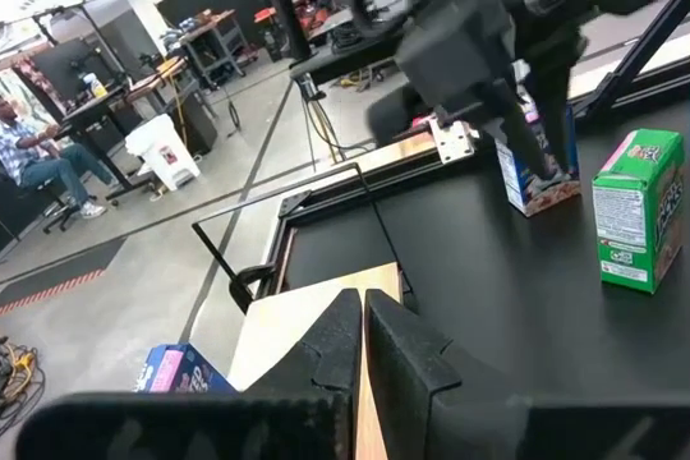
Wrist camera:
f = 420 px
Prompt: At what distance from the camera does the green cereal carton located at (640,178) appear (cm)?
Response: About 30.7 centimeters.

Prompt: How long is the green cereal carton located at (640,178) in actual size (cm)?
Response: About 13.8 centimeters.

